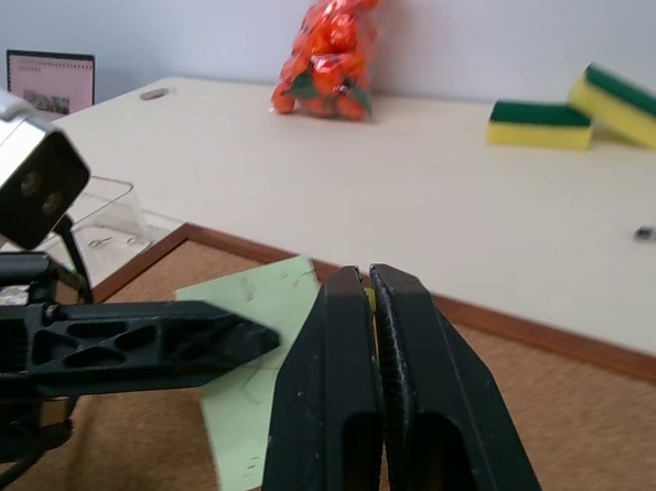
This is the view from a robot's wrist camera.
Compute the depth of pixel (120, 484) in camera coordinates.
A: 269 mm B: 186 mm
-> B
Guess how far pixel (463, 313) is from the lens.
A: 488 mm B: 130 mm C: 252 mm
-> C
In this photo, does pixel (309, 359) lie less than 92 mm from the point the shot was taken from?
A: No B: Yes
-> B
Distance from pixel (291, 68) to pixel (75, 308)?
A: 1022 mm B: 497 mm
-> B
Pixel (291, 68): more than 1400 mm from the lens or not?
A: Yes B: No
-> B
What is the distance between the camera and pixel (94, 91)?
A: 88 mm B: 857 mm C: 188 mm D: 402 mm
-> B
